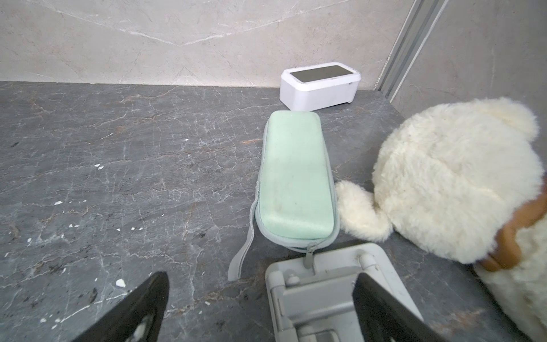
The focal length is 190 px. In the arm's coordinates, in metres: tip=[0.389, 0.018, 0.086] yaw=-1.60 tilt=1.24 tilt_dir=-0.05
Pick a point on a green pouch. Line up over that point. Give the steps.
Green pouch: pixel (295, 177)
Where the gripper would land: (256, 311)
Error right in the picture ≈ 0.037 m
Error up in the picture ≈ 0.099 m
Picture right, in the arm's axes = (cos(yaw), sin(yaw)) = (cos(-1.60), sin(-1.60)) = (-0.029, -1.000)
Picture up, in the arm's axes = (-sin(yaw), cos(yaw)) = (1.000, -0.029)
Move = error right × picture right + error up × picture up = 0.037 × (-0.029, -1.000) + 0.099 × (1.000, -0.029) = (0.098, -0.040) m
Target = tip + move = (0.389, 0.018) + (0.098, -0.040) = (0.487, -0.022) m
Distance to move = √(0.098² + (-0.040)²) = 0.106 m
Lined up before moving (within 0.02 m)? 0.106 ≥ 0.02, so no
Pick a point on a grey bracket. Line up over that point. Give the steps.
Grey bracket: pixel (325, 284)
Where the gripper would land: (256, 311)
Error right in the picture ≈ 0.050 m
Error up in the picture ≈ 0.010 m
Picture right, in the arm's axes = (cos(yaw), sin(yaw)) = (cos(-1.60), sin(-1.60)) = (-0.029, -1.000)
Picture up, in the arm's axes = (-sin(yaw), cos(yaw)) = (1.000, -0.029)
Move = error right × picture right + error up × picture up = 0.050 × (-0.029, -1.000) + 0.010 × (1.000, -0.029) = (0.009, -0.050) m
Target = tip + move = (0.389, 0.018) + (0.009, -0.050) = (0.398, -0.032) m
Distance to move = √(0.009² + (-0.050)²) = 0.051 m
Lined up before moving (within 0.02 m)? 0.051 ≥ 0.02, so no
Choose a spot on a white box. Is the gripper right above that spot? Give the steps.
White box: pixel (320, 88)
Where the gripper would land: (256, 311)
Error right in the picture ≈ 0.096 m
Error up in the picture ≈ 0.269 m
Picture right, in the arm's axes = (cos(yaw), sin(yaw)) = (cos(-1.60), sin(-1.60)) = (-0.029, -1.000)
Picture up, in the arm's axes = (-sin(yaw), cos(yaw)) = (1.000, -0.029)
Move = error right × picture right + error up × picture up = 0.096 × (-0.029, -1.000) + 0.269 × (1.000, -0.029) = (0.266, -0.104) m
Target = tip + move = (0.389, 0.018) + (0.266, -0.104) = (0.655, -0.086) m
Distance to move = √(0.266² + (-0.104)²) = 0.286 m
Lined up (within 0.02 m)? 0.286 ≥ 0.02, so no
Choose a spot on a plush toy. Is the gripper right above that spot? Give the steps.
Plush toy: pixel (459, 183)
Where the gripper would land: (256, 311)
Error right in the picture ≈ 0.142 m
Error up in the picture ≈ 0.058 m
Picture right, in the arm's axes = (cos(yaw), sin(yaw)) = (cos(-1.60), sin(-1.60)) = (-0.029, -1.000)
Picture up, in the arm's axes = (-sin(yaw), cos(yaw)) = (1.000, -0.029)
Move = error right × picture right + error up × picture up = 0.142 × (-0.029, -1.000) + 0.058 × (1.000, -0.029) = (0.054, -0.144) m
Target = tip + move = (0.389, 0.018) + (0.054, -0.144) = (0.443, -0.126) m
Distance to move = √(0.054² + (-0.144)²) = 0.154 m
Lined up (within 0.02 m)? 0.154 ≥ 0.02, so no
